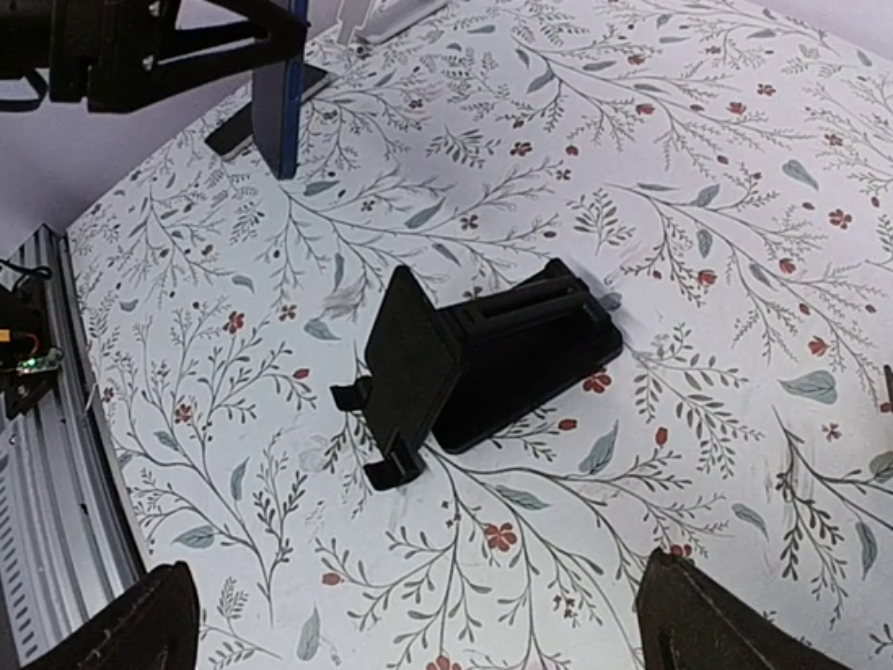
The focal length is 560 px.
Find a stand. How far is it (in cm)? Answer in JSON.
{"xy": [463, 369], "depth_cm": 23.1}
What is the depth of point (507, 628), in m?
0.227
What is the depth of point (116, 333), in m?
0.440
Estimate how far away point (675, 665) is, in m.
0.077
